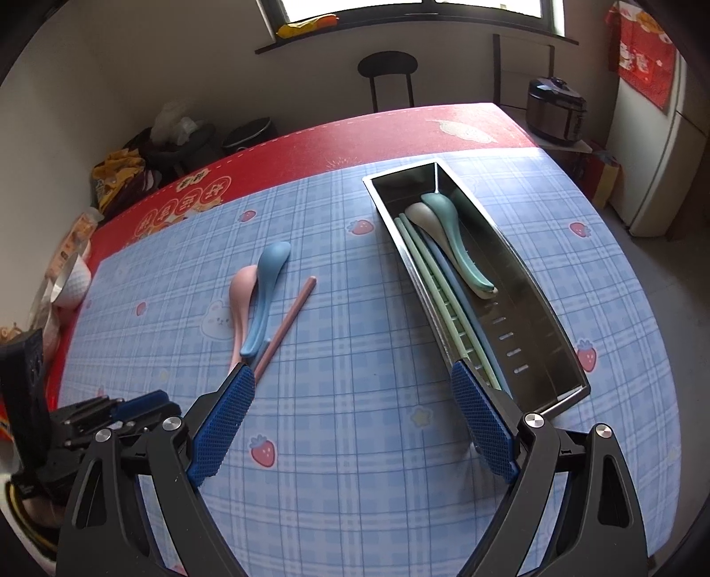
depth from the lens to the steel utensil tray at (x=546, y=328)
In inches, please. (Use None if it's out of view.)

It's 6.7 inches away.

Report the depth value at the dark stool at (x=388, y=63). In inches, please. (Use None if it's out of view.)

That's 30.9 inches.

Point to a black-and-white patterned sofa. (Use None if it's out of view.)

None

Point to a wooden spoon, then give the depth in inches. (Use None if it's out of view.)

None

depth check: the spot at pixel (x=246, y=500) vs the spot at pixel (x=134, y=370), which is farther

The spot at pixel (x=134, y=370) is further.

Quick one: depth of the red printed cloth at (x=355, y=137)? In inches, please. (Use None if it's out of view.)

About 16.7 inches from the camera.

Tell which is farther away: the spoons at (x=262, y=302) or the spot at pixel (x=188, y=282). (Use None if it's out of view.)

The spot at pixel (x=188, y=282) is further away.

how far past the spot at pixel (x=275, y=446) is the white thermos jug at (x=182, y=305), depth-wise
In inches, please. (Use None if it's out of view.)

None

